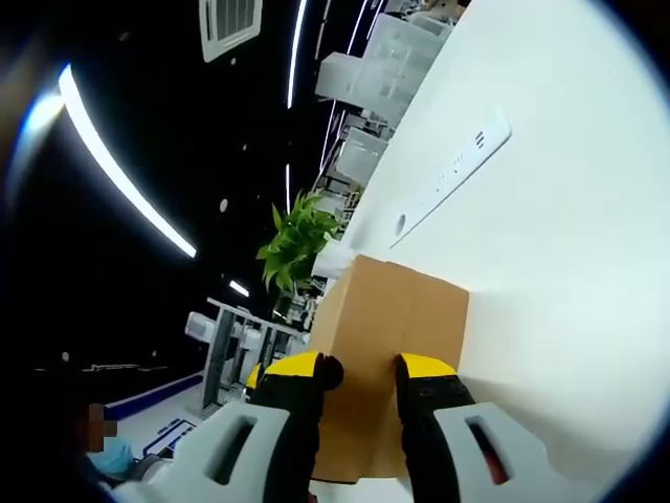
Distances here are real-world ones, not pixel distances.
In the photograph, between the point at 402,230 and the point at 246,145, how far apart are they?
3588 millimetres

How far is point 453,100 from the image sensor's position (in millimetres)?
262

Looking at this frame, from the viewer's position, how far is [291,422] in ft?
0.17

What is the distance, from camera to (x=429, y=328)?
0.13 m

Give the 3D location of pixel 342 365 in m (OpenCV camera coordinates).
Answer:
(-0.004, 0.061, 0.113)

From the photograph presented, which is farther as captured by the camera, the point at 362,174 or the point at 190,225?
the point at 190,225

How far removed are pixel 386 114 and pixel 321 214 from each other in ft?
1.74

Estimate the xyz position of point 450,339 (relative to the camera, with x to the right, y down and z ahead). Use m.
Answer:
(0.069, 0.057, 0.133)

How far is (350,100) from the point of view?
4.18 metres

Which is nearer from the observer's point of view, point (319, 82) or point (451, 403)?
point (451, 403)

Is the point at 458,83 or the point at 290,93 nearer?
the point at 458,83

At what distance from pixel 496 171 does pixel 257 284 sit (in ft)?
16.75

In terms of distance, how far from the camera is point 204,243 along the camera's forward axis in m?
2.77

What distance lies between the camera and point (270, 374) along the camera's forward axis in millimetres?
81

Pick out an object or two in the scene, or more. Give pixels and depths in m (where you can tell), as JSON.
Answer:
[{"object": "flush socket strip", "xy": [450, 173], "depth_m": 0.235}, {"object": "shoe box", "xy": [393, 335], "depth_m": 0.124}, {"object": "green plant", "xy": [296, 241], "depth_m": 0.713}, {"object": "table", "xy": [565, 241]}]

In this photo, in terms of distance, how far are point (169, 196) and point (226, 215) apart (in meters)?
1.35

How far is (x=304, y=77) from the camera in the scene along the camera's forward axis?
3.49 metres

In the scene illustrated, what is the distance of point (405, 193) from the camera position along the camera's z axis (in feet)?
1.32
